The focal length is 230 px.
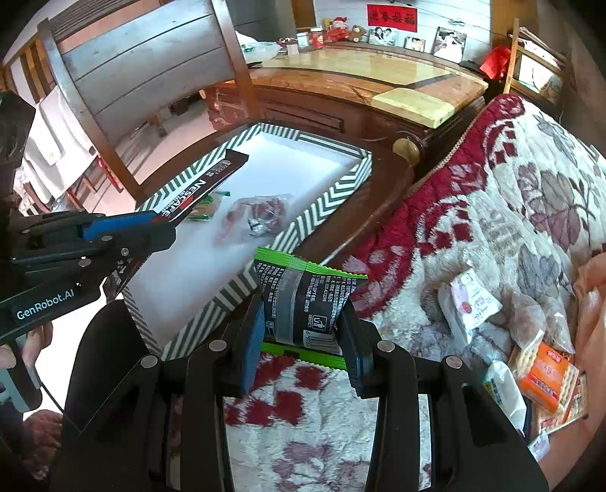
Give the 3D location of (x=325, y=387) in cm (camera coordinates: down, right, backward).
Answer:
(12.0, 2.1, -17.4)

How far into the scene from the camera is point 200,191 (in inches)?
5.94

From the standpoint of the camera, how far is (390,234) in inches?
10.37

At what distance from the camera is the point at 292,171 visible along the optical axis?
0.324 meters

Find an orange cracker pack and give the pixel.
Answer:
(545,375)

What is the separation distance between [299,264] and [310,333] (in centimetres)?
3.7

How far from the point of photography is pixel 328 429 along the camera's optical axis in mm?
150

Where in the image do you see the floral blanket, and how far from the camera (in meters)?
(492, 212), 0.247 meters

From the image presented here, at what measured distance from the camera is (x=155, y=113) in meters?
0.341

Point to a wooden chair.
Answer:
(144, 68)

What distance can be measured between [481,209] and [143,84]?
24.30 inches

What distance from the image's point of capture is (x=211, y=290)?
0.229 metres

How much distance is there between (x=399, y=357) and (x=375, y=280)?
15.8cm

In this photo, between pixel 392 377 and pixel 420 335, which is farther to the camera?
pixel 420 335

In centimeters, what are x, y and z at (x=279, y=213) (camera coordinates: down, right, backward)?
(-3.6, -2.2, -24.7)

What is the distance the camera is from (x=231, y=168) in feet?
0.529

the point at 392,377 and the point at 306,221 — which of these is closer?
the point at 392,377

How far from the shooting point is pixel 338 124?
0.626 m
